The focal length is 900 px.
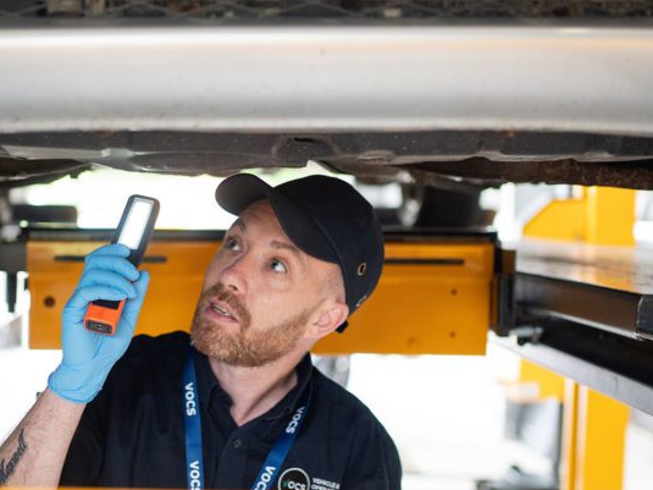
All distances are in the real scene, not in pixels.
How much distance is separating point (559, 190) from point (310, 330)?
293 cm

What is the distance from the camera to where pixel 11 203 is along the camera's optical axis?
4.27m

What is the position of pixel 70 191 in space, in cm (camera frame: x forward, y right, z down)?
(925, -269, -57)

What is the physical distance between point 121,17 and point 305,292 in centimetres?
77

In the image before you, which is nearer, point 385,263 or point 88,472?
point 88,472

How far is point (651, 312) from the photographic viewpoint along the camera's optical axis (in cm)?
174

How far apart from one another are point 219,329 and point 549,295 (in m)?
1.01

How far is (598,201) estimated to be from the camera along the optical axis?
4.12 metres

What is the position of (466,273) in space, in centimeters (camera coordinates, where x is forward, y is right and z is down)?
(248, 38, 8)

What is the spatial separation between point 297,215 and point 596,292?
724 mm

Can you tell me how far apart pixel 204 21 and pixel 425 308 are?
148cm

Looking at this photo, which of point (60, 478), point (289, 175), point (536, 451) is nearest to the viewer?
point (60, 478)

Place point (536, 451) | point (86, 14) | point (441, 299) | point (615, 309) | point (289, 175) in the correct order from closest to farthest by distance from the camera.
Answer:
point (86, 14), point (615, 309), point (441, 299), point (536, 451), point (289, 175)

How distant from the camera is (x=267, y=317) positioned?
5.76 feet

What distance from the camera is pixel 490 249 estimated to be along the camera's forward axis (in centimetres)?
250

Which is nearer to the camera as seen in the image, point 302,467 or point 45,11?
point 45,11

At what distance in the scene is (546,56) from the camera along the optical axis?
3.71 ft

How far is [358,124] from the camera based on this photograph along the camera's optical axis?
114 centimetres

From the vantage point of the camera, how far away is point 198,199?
866 cm

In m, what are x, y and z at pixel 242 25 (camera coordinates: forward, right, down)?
(1.09, -0.10, -0.27)

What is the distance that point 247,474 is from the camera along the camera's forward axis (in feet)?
5.42

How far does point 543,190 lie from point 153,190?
176 inches
